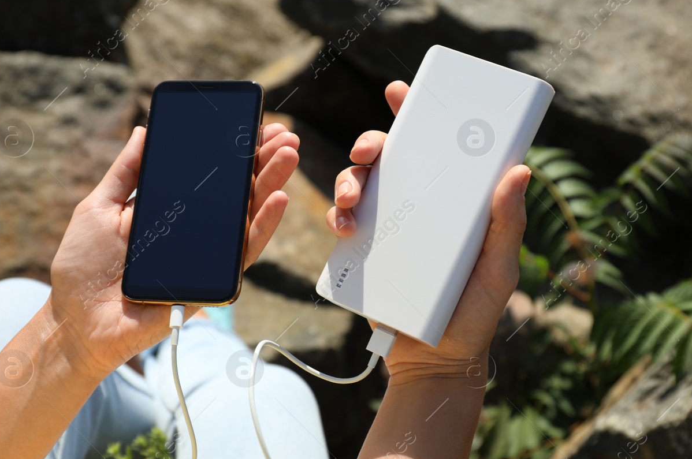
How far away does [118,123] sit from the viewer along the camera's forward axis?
3241 mm

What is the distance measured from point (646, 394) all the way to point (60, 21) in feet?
11.5

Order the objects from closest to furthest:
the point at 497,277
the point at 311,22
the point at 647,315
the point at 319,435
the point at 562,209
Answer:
the point at 497,277 < the point at 319,435 < the point at 647,315 < the point at 562,209 < the point at 311,22

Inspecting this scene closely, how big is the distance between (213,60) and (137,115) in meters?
0.99

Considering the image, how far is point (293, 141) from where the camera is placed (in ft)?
4.82

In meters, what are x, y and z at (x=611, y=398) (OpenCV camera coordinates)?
(1.09, 0.69, 2.52)

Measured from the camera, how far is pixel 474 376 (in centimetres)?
131

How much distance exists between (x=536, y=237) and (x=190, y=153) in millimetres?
2489

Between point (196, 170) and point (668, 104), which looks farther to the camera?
point (668, 104)

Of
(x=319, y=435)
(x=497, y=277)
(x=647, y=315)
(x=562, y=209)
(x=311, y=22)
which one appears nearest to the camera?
(x=497, y=277)

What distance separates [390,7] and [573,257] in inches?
62.5

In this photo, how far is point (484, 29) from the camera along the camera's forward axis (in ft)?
10.4

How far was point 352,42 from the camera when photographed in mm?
3458

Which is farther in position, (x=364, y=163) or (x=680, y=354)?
(x=680, y=354)

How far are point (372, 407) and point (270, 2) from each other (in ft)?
10.3

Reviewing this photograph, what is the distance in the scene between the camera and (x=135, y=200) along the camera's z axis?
1486 mm

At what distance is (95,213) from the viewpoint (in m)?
1.46

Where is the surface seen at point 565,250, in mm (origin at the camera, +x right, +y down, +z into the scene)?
(923, 88, 2620)

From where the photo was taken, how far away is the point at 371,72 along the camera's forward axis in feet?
11.7

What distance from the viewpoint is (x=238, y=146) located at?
5.02ft

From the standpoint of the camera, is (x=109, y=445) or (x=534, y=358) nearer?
(x=109, y=445)

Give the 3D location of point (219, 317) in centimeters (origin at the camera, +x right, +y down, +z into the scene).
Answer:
(-53, 37, 264)

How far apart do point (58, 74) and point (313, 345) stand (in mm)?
1938
